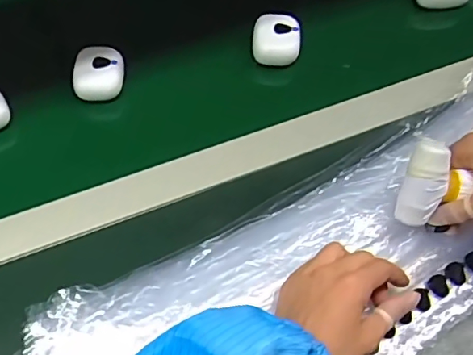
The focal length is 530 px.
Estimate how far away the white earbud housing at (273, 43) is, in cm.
53.8
